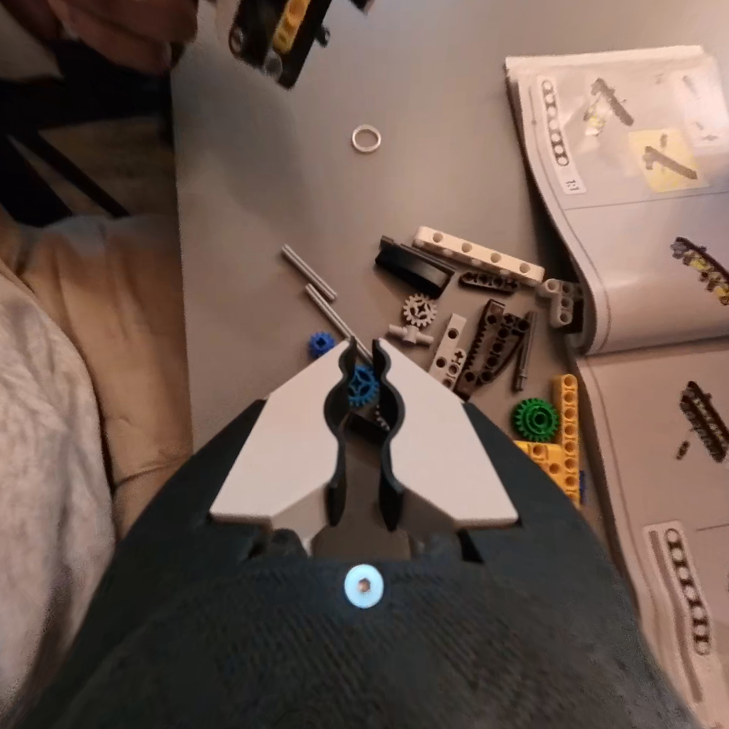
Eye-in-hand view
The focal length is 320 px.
Operator: Which is further off, the surface at <246, 39> or the short grey axle at <307, 271>? Answer in a sentence.
Robot: From the camera's viewpoint, the farther of the surface at <246, 39> and the short grey axle at <307, 271> is the short grey axle at <307, 271>.
Operator: What is the distance between the camera and the surface at <722, 617>? Round it. Answer in a sentence.
Robot: The distance between the lens and the surface at <722, 617> is 6 inches.
Operator: Find the distance between the short grey axle at <307, 271> and the green gear at <535, 419>. Round it. Answer in a sentence.
Robot: Taking depth into account, the short grey axle at <307, 271> and the green gear at <535, 419> are 5 inches apart.
Operator: Between the open booklet at <640, 236> and the long grey axle at <327, 314>, what's the distance? Round it. Answer in a sentence.
Robot: The distance separating the open booklet at <640, 236> and the long grey axle at <327, 314> is roughly 6 inches.
